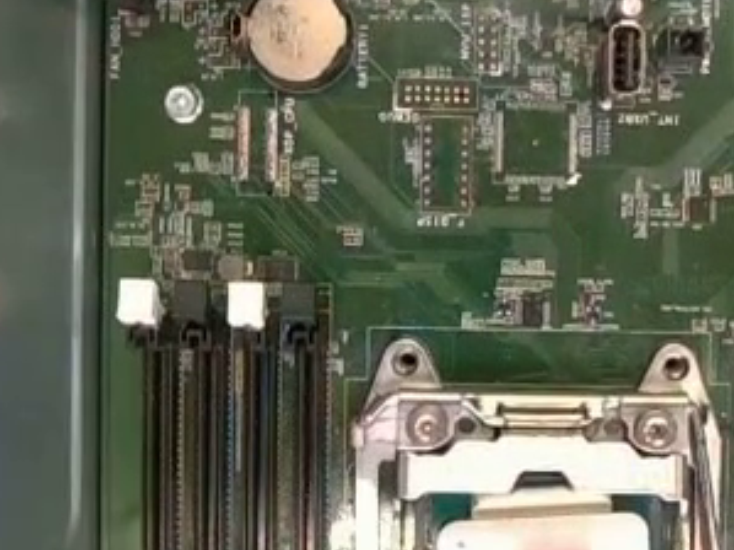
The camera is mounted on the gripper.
### Depth reading at the spot at pixel [293, 133]? A rough figure will do. Say it as you would aloud.
eight inches

### quick q: the spot at pixel [79, 460] under 19 inches from the cam? Yes or no?
yes

### What's the z-distance of the spot at pixel [214, 433] from the camera? A rough figure will do. Say it as you would aloud.
eight inches

### Range to the spot at pixel [185, 403]? A rough figure will do. Say it as you would aloud.
eight inches

### Depth to the spot at pixel [305, 362], please. A rough figure will do. Say it as you would aloud.
eight inches

### Determine the distance from the spot at pixel [185, 403] to the spot at pixel [305, 362]. A rough figure will do. Say it as you would aloud.
one inch

